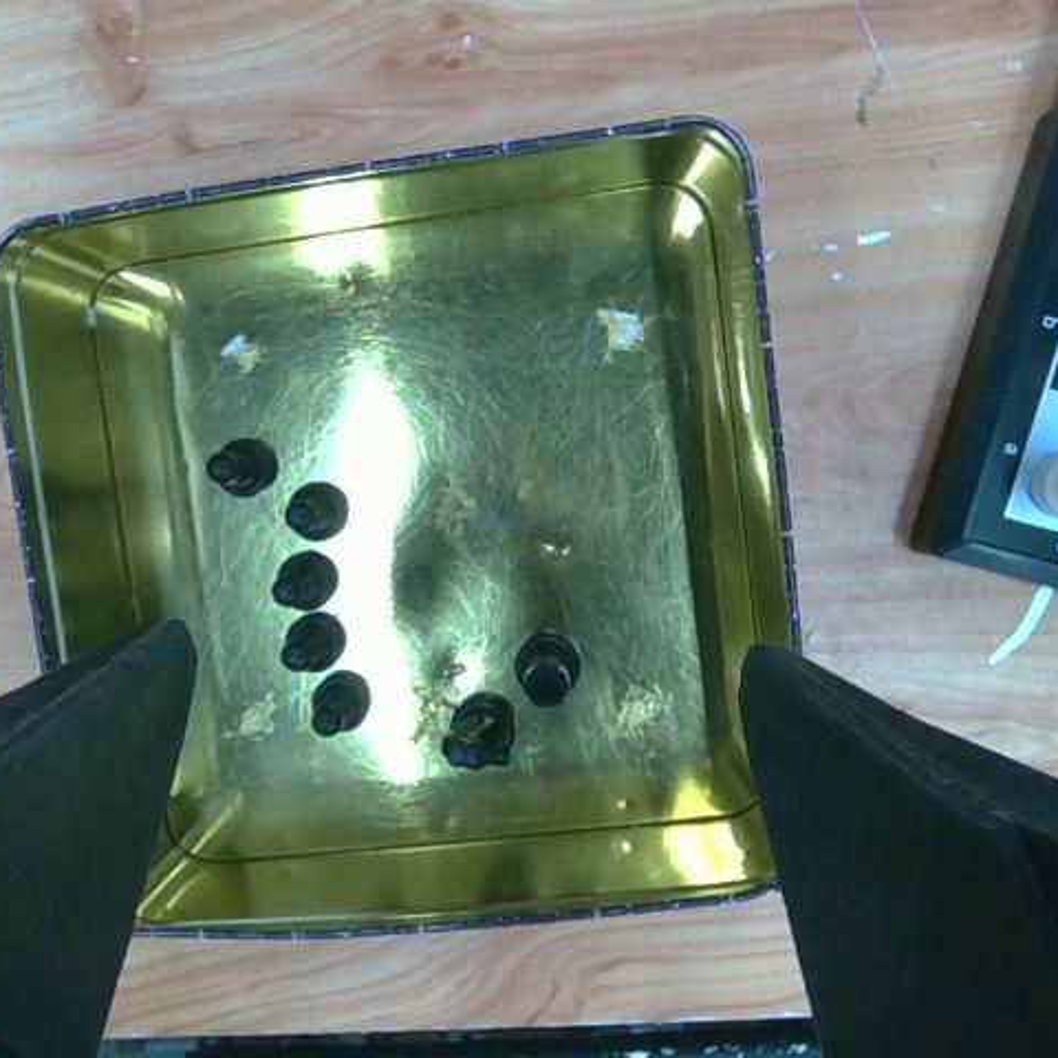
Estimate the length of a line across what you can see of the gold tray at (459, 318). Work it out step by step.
Real span ≈ 17.1 cm
Edge pixels: (31, 582), (782, 499)
Span in pixels = sqrt((782 - 31)^2 + (582 - 499)^2) = 756 px
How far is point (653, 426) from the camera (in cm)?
25.0
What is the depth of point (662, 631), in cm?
25.4
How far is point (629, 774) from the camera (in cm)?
25.8
